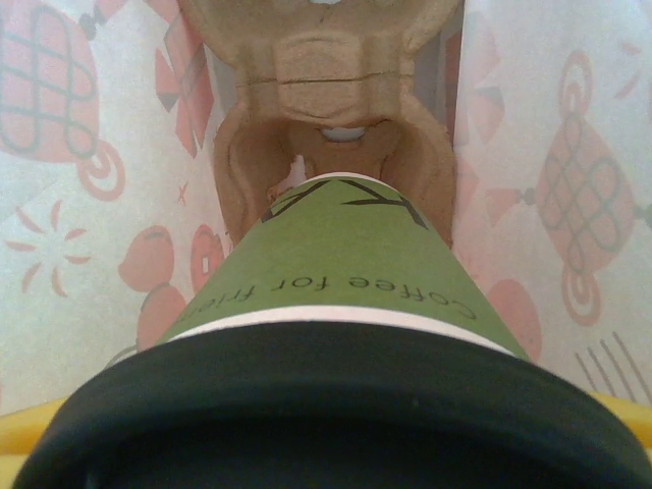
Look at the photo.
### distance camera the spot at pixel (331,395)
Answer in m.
About 0.042 m.

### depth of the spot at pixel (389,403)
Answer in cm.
It's about 4.2 cm away.

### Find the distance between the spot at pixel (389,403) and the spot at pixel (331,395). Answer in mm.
Looks like 6 mm.

